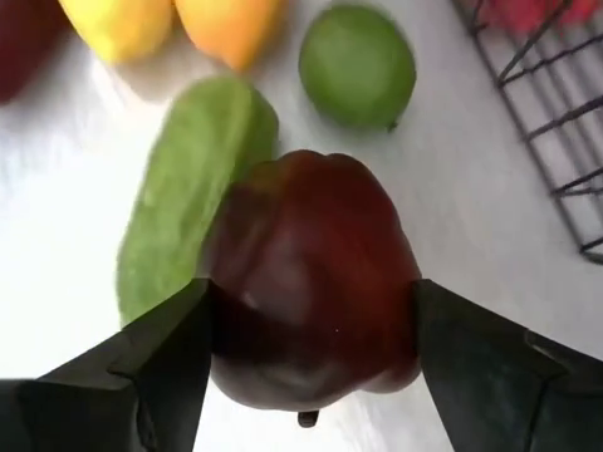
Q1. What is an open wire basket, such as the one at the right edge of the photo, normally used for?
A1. Holding or storing items

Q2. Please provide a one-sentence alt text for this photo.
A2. A dark gripper holds a dark red, lobed object above a pale surface with colourful produce around it.

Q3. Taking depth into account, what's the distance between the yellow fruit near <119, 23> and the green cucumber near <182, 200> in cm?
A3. 8.1cm

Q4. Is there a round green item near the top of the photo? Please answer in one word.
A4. Yes

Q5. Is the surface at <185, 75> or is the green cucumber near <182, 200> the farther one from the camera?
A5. the surface at <185, 75>

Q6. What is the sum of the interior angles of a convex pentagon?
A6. The interior angles of a convex pentagon add up to 540 degrees.

